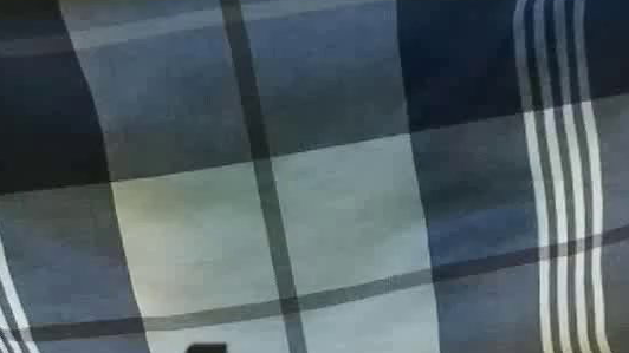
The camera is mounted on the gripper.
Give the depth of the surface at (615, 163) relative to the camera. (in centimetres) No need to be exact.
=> about 47 centimetres
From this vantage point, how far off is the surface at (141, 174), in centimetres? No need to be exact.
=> about 45 centimetres
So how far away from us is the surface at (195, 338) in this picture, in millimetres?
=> about 458 millimetres
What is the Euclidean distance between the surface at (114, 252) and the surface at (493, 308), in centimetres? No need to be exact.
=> about 21 centimetres
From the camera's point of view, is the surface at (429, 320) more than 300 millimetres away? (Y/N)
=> Y
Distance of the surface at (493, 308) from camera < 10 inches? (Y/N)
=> N
